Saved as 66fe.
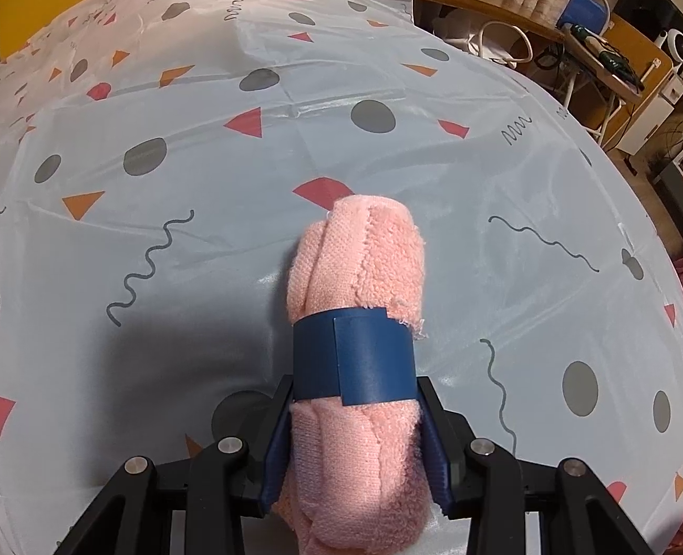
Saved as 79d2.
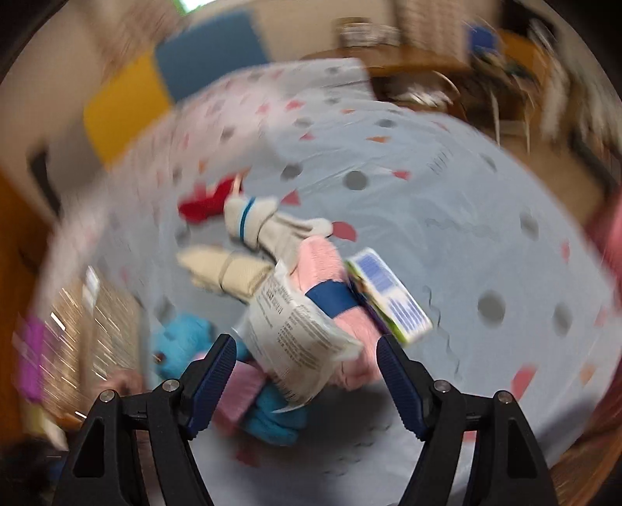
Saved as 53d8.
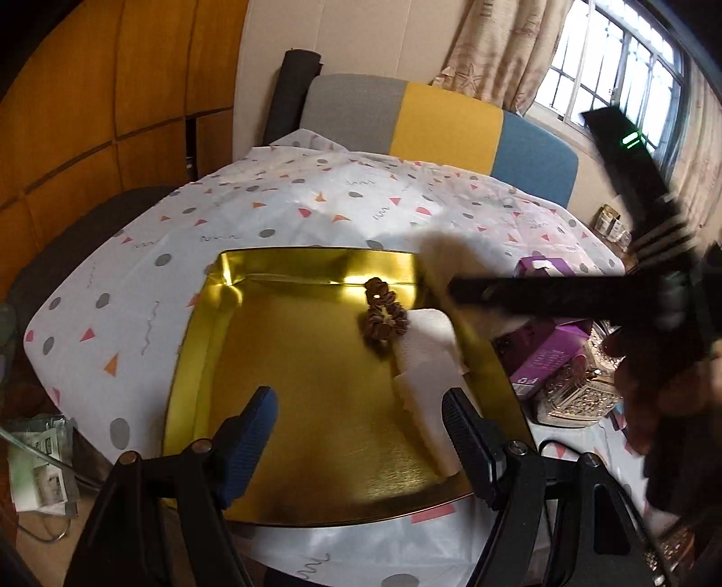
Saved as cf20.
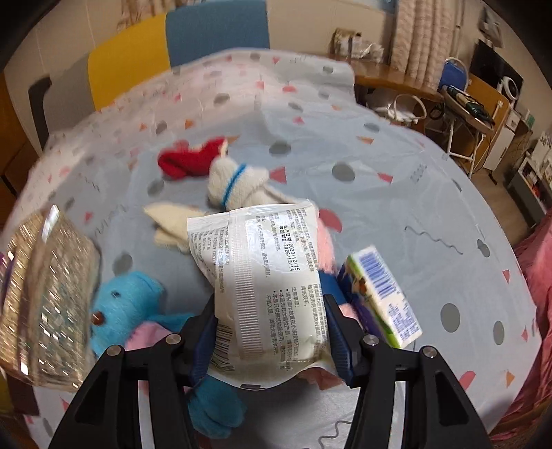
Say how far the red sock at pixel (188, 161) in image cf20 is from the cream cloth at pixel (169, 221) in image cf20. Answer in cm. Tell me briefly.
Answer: Roughly 9.1 cm in a straight line.
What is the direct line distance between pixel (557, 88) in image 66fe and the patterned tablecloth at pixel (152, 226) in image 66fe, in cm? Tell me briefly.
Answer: I get 168.8 cm.
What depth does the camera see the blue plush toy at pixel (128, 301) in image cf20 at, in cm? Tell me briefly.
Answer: About 12.2 cm from the camera.
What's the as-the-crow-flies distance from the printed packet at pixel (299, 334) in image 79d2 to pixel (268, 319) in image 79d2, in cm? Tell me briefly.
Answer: 2.8 cm or so.
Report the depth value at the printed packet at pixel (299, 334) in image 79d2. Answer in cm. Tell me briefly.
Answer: Estimated at 14.2 cm.
